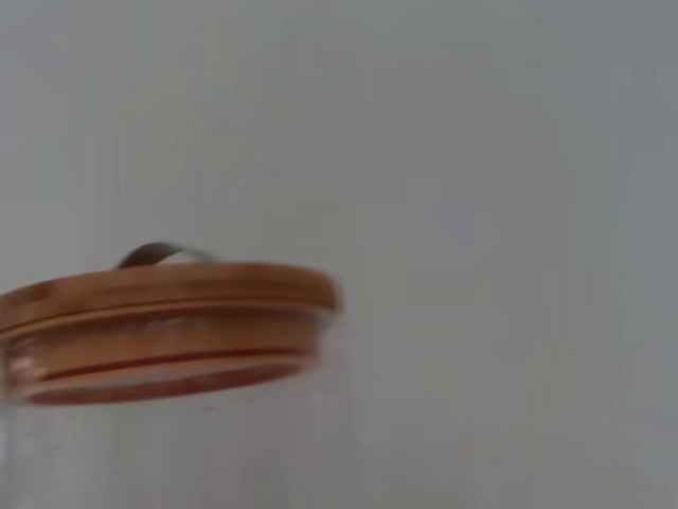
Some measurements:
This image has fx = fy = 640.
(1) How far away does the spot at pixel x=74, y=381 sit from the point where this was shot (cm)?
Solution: 23.4cm.
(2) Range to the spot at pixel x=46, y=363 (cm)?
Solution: 23.5cm.
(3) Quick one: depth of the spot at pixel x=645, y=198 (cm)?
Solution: 32.6cm.
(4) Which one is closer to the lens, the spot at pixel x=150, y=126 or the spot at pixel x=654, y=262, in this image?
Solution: The spot at pixel x=654, y=262.
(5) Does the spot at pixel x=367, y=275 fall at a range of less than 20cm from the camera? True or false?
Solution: False.
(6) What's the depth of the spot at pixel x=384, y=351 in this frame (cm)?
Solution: 36.0cm.
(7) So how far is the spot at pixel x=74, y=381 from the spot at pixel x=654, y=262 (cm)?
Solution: 27.1cm.
